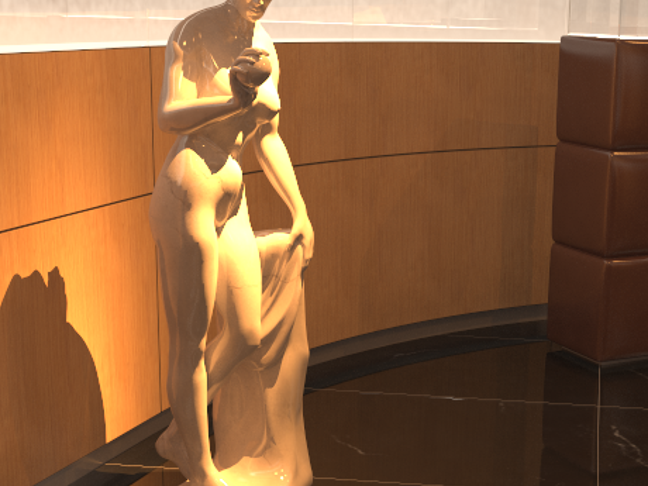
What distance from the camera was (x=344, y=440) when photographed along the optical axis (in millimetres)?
4752

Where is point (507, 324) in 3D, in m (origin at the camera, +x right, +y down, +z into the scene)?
(0.96, 0.43, 6.46)

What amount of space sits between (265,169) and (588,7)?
2.26m

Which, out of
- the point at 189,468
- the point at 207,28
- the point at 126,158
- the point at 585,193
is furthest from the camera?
the point at 585,193

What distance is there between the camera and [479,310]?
6.30m

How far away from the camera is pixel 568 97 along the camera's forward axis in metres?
5.71

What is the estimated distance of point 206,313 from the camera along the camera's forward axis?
12.5ft

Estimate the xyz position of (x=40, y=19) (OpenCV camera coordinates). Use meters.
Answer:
(-0.85, -0.67, 3.95)

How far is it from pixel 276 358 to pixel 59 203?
2.75 ft

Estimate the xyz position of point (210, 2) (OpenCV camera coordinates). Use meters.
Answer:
(-0.42, -0.90, 4.85)

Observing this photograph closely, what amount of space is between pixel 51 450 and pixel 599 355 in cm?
261

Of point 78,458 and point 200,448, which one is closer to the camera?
point 200,448

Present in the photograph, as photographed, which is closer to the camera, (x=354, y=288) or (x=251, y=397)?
(x=251, y=397)

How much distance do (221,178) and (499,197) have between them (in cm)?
274

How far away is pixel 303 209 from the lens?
13.3ft

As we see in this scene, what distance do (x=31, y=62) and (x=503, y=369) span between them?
266 centimetres

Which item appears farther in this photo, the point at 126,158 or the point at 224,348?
the point at 126,158

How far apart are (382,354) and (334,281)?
1.57 ft

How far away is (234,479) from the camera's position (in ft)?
13.5

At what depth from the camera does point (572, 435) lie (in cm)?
477

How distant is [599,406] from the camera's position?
16.8ft

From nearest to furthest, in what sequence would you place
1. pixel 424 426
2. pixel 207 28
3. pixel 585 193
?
pixel 207 28 < pixel 424 426 < pixel 585 193

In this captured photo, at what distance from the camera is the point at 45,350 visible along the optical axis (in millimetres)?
4082
